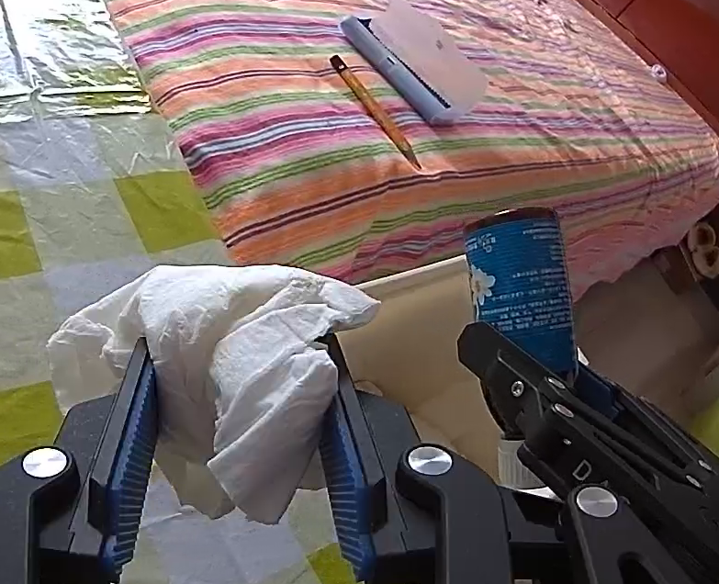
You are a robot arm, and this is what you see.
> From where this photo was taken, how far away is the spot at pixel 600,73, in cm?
119.8
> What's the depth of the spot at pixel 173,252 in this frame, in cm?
28.5
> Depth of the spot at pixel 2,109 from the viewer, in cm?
27.9
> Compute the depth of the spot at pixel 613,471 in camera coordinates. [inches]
5.5
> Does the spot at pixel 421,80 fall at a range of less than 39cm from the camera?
No
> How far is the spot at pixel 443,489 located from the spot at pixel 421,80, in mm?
520
